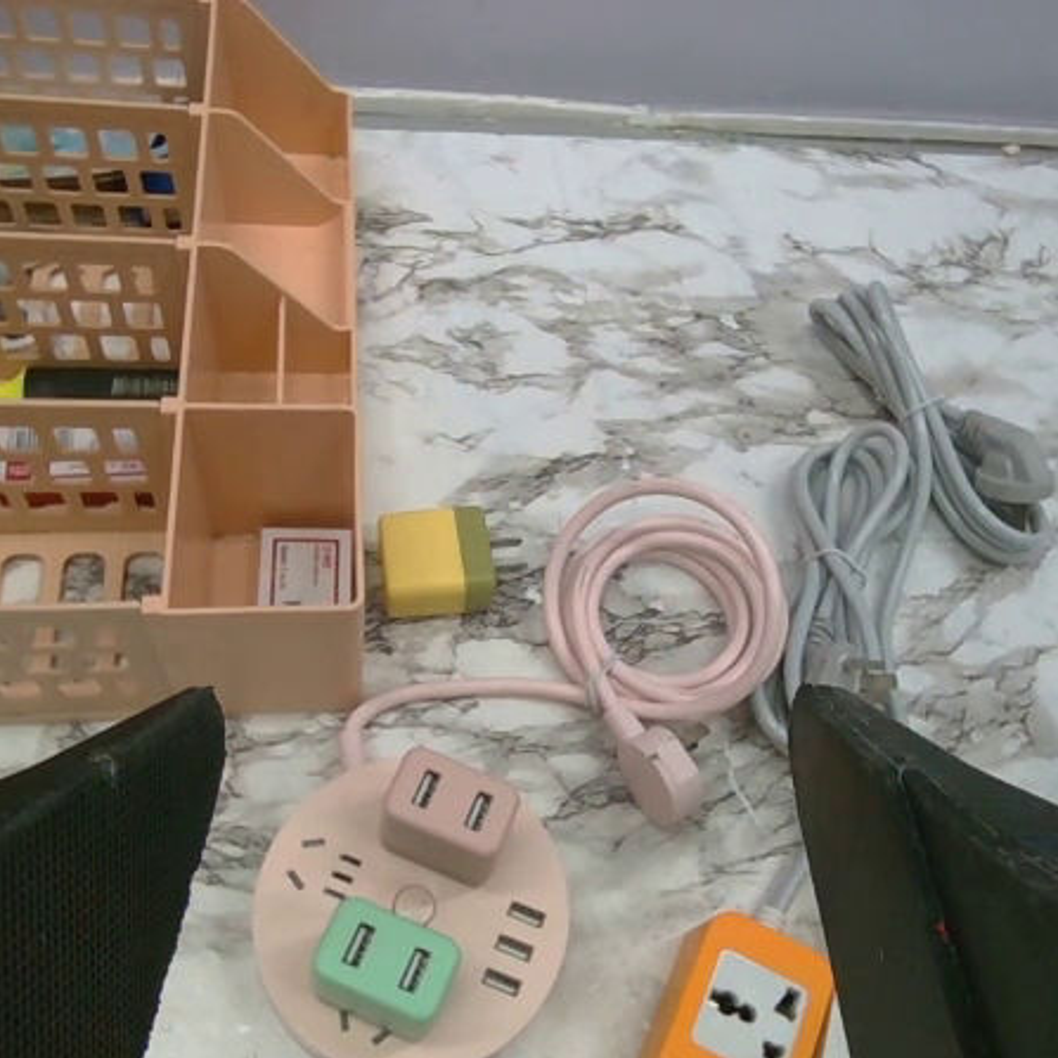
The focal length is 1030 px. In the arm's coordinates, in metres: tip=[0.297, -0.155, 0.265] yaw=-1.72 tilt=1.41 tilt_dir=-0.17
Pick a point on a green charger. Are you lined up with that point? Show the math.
Green charger: pixel (382, 969)
Where the gripper would land if it went straight down: (429, 950)
Error right in the image: about -0.013 m
Error up in the image: about -0.005 m
Image right, in the arm's axes = (cos(yaw), sin(yaw)) = (cos(-1.72), sin(-1.72)) = (-0.149, -0.989)
Image up, in the arm's axes = (-sin(yaw), cos(yaw)) = (0.989, -0.149)
Move = error right * image right + error up * image up = -0.013 * (-0.149, -0.989) + (-0.005) * (0.989, -0.149) = (-0.003, 0.014) m
New position = tip + move = (0.297, -0.155) + (-0.003, 0.014) = (0.294, -0.141) m
Distance to move = sqrt((-0.003)^2 + 0.014^2) = 0.014 m
Lined up (within 0.02 m)? 0.014 < 0.02, so yes
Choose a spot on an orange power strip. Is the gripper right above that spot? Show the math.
Orange power strip: pixel (737, 1023)
Where the gripper would land if it went straight down: (429, 950)
Error right in the image: about 0.107 m
Error up in the image: about -0.013 m
Image right, in the arm's axes = (cos(yaw), sin(yaw)) = (cos(-1.72), sin(-1.72)) = (-0.149, -0.989)
Image up, in the arm's axes = (-sin(yaw), cos(yaw)) = (0.989, -0.149)
Move = error right * image right + error up * image up = 0.107 * (-0.149, -0.989) + (-0.013) * (0.989, -0.149) = (-0.029, -0.104) m
New position = tip + move = (0.297, -0.155) + (-0.029, -0.104) = (0.268, -0.259) m
Distance to move = sqrt((-0.029)^2 + (-0.104)^2) = 0.108 m
Lined up (within 0.02 m)? 0.108 >= 0.02, so no
